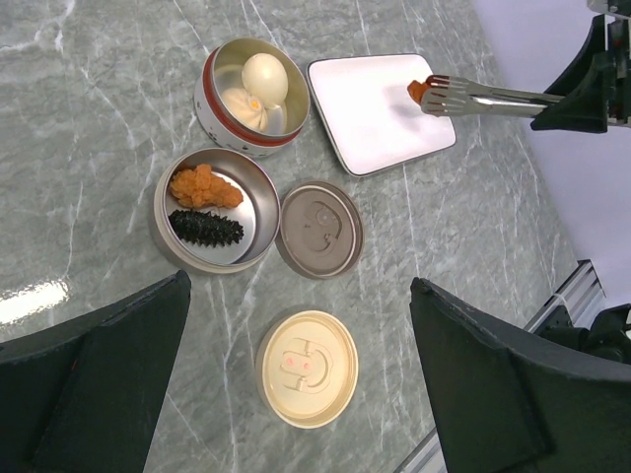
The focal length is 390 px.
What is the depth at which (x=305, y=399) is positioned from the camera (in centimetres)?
39.9

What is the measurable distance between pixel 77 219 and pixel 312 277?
23.5 cm

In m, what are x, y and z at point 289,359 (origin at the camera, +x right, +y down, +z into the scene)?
(-0.026, 0.125, 0.400)

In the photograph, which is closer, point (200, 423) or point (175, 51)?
point (200, 423)

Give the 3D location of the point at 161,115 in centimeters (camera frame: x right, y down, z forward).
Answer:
(-15.3, -12.3, 38.4)

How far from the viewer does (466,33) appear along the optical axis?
0.75 m

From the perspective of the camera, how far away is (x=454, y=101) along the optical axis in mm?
479

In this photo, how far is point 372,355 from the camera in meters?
0.47

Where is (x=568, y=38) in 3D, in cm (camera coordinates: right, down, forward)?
(49.0, -38.6, 73.6)

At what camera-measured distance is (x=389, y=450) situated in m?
0.45

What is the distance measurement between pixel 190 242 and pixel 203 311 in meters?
0.07

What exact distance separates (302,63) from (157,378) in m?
0.47

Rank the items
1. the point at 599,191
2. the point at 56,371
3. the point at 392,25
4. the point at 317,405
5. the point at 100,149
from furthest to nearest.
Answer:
the point at 599,191
the point at 392,25
the point at 317,405
the point at 100,149
the point at 56,371

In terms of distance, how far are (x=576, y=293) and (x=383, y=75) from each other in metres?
0.60

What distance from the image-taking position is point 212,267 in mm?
339

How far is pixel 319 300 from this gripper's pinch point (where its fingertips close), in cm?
29.8

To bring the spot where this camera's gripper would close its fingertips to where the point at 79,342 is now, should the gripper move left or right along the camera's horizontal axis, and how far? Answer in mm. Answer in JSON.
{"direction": "left", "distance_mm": 45}

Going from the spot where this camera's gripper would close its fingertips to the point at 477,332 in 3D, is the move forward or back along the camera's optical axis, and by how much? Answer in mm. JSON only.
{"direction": "back", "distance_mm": 59}

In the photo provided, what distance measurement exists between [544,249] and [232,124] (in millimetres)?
663

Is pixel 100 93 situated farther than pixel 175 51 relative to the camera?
No

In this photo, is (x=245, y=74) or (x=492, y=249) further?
(x=492, y=249)

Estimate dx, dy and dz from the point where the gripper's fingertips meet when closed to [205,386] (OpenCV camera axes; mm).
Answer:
(-95, 119, 206)

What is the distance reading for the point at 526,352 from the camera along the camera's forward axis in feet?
0.26

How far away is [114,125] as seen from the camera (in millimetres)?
358

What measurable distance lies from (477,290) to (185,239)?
0.46 metres

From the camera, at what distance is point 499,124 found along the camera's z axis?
74.9cm

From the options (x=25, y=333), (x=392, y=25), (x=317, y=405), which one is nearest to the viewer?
(x=25, y=333)
